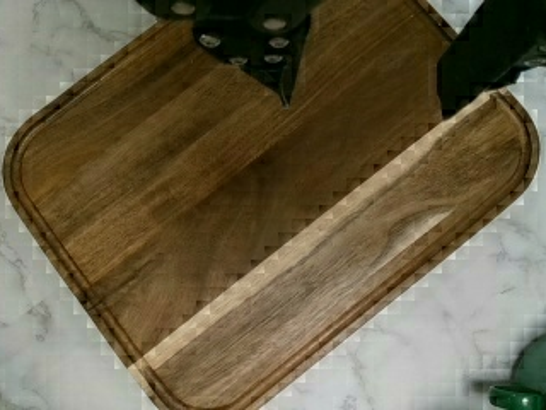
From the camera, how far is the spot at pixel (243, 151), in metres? 0.451 metres
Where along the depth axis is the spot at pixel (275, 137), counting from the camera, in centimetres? 45.1 centimetres
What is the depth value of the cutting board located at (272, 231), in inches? 17.4 inches
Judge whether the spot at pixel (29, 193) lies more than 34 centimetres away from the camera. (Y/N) Y
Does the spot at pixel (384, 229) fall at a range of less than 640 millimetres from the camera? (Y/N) Y
